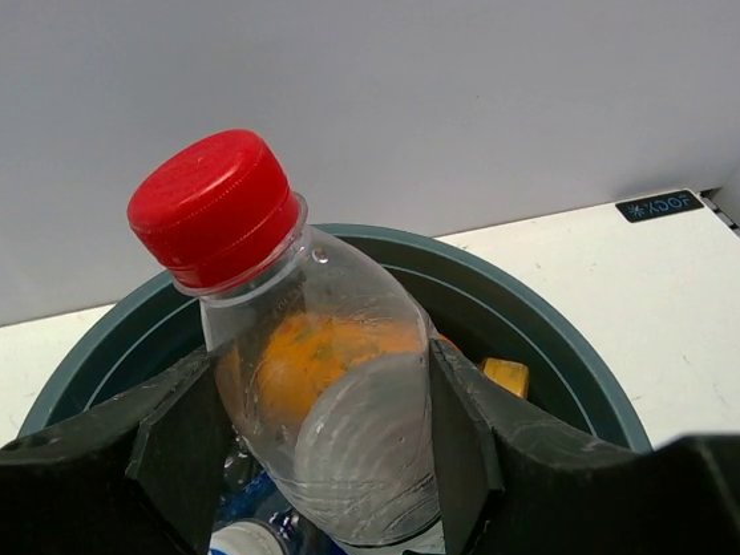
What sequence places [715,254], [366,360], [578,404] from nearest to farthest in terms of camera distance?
[366,360] < [578,404] < [715,254]

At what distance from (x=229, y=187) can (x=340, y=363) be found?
0.164ft

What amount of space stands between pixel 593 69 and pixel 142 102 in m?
0.383

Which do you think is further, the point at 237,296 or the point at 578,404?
the point at 578,404

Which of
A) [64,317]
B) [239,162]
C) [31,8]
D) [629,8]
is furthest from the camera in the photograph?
[64,317]

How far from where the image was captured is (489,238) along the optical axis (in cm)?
59.2

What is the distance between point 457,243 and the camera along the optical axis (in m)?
0.583

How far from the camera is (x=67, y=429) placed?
3.13 inches

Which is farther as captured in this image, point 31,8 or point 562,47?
point 562,47

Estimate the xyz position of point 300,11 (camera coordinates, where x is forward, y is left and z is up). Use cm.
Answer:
(35.5, 4.7, 18.1)

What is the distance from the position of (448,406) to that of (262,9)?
1.065ft

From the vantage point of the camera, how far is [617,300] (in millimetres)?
548

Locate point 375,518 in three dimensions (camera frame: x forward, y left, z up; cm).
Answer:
(14.1, -0.1, -6.6)

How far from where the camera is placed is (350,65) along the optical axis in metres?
0.397

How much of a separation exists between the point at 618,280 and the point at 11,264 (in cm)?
58.8

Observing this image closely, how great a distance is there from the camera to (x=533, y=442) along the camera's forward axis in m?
0.075

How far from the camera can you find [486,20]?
406 millimetres

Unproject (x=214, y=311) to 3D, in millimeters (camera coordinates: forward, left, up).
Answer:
(120, 36, -8)

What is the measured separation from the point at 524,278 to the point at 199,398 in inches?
19.38

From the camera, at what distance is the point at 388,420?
0.435 feet

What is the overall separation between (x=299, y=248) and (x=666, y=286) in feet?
1.824

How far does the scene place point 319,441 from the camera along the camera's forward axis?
12.7 centimetres

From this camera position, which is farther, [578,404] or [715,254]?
[715,254]
